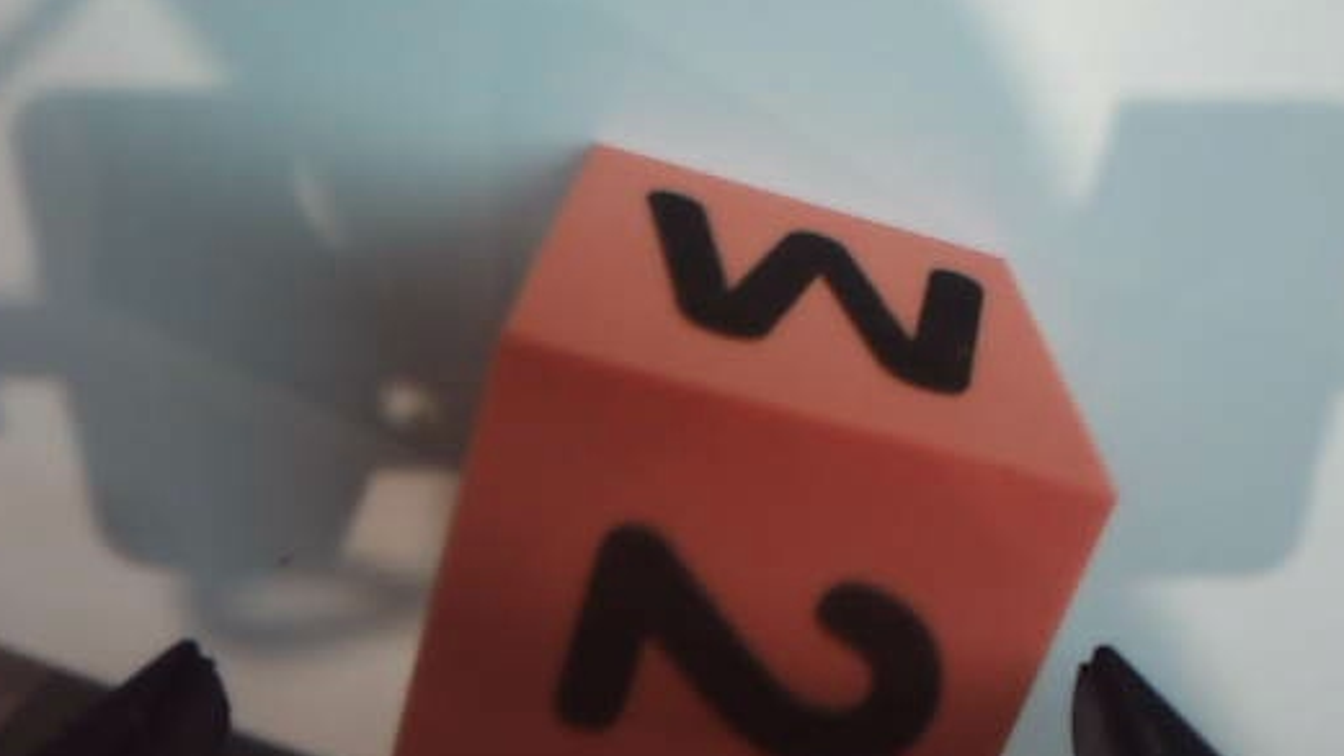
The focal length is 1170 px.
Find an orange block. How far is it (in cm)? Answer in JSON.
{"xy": [785, 507], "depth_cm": 9.8}
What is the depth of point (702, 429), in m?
0.095
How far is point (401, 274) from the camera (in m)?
0.145
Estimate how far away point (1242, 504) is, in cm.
15.7
